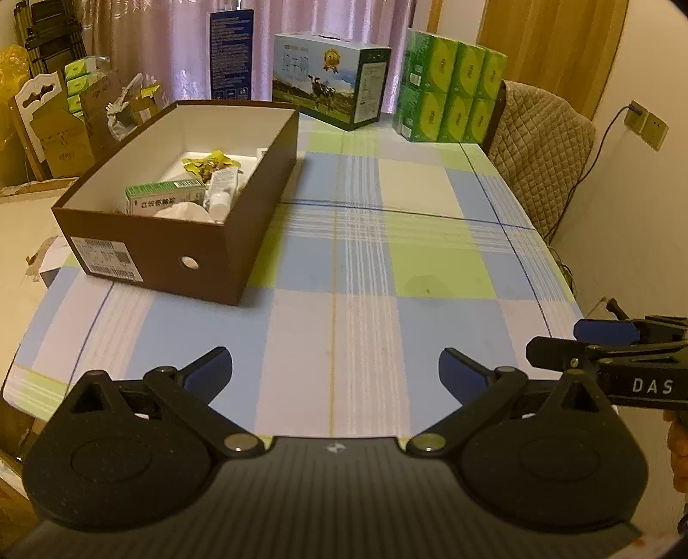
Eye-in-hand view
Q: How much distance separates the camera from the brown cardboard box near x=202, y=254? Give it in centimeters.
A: 28.8 centimeters or so.
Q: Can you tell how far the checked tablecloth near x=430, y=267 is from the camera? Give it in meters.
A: Around 0.429 meters.
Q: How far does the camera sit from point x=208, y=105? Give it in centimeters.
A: The camera is 49.1 centimeters from point x=208, y=105.
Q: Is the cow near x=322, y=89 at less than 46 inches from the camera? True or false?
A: true
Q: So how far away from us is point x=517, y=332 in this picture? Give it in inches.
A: Roughly 14.5 inches.
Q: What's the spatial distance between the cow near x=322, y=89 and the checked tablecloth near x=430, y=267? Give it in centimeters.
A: Just about 50.2 centimeters.
